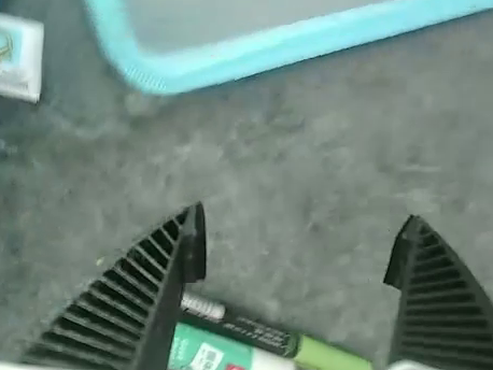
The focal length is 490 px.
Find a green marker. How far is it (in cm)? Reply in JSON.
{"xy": [314, 355], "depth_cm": 23.2}
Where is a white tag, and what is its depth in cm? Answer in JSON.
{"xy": [1, 47], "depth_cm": 19.9}
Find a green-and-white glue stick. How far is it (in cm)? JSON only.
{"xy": [205, 355], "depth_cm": 21.7}
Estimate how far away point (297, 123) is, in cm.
22.5
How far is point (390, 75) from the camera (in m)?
0.229
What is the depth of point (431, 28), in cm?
23.1
